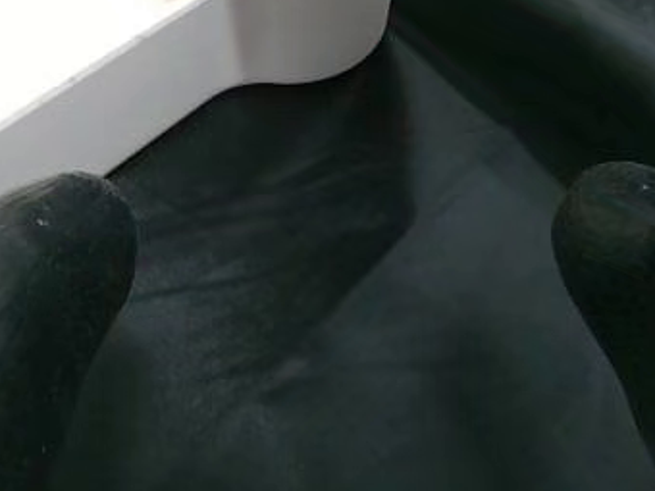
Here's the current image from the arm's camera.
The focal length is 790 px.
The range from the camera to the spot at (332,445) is 0.149 meters.
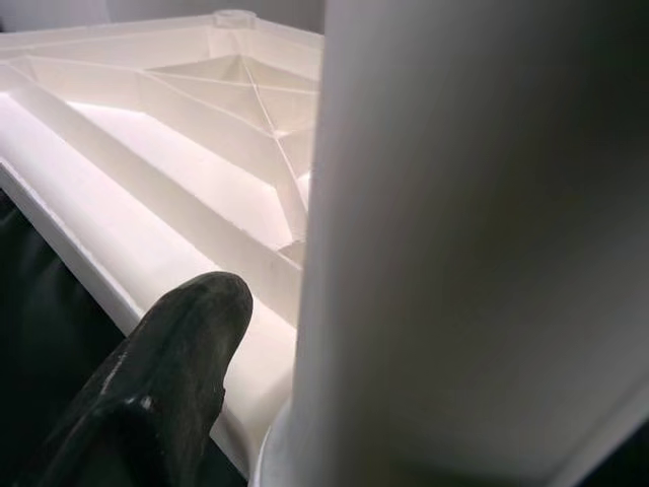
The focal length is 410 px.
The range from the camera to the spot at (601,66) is 0.095 meters.
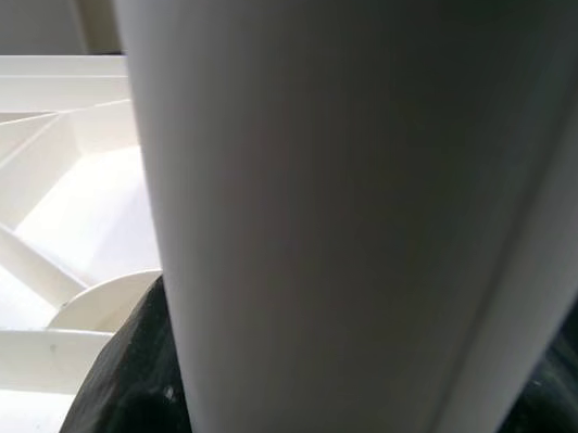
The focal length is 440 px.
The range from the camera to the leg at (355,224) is 0.051 meters.
